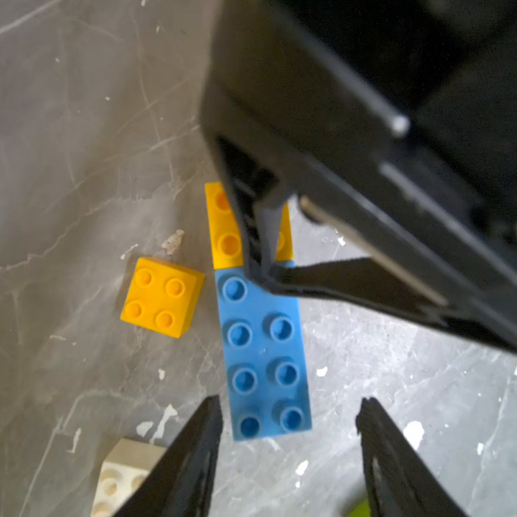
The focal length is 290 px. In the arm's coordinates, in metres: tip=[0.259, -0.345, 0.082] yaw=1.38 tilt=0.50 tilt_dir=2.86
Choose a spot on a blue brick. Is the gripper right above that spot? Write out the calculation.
Blue brick: at (264, 358)
Where the gripper would land: (278, 347)
Error right in the image: about -0.007 m
Error up in the image: about 0.013 m (as if seen from straight overhead; perspective puts the point's pixel below the landing spot)
Image right, in the arm's axes = (cos(yaw), sin(yaw)) = (cos(1.38), sin(1.38)) = (0.190, 0.982)
Image up, in the arm's axes = (-sin(yaw), cos(yaw)) = (-0.982, 0.190)
Move = error right * image right + error up * image up = -0.007 * (0.190, 0.982) + 0.013 * (-0.982, 0.190) = (-0.014, -0.004) m
Target = tip + move = (0.259, -0.345) + (-0.014, -0.004) = (0.245, -0.349) m
Length of the move = sqrt((-0.014)^2 + (-0.004)^2) = 0.015 m
Lined up (within 0.02 m)? 0.015 < 0.02, so yes
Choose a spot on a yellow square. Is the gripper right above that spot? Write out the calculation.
Yellow square: at (164, 291)
Where the gripper would land: (278, 347)
Error right in the image: about -0.058 m
Error up in the image: about 0.033 m
Image right, in the arm's axes = (cos(yaw), sin(yaw)) = (cos(1.38), sin(1.38)) = (0.190, 0.982)
Image up, in the arm's axes = (-sin(yaw), cos(yaw)) = (-0.982, 0.190)
Move = error right * image right + error up * image up = -0.058 * (0.190, 0.982) + 0.033 * (-0.982, 0.190) = (-0.043, -0.051) m
Target = tip + move = (0.259, -0.345) + (-0.043, -0.051) = (0.216, -0.396) m
Length of the move = sqrt((-0.043)^2 + (-0.051)^2) = 0.067 m
Lined up (within 0.02 m)? 0.067 >= 0.02, so no
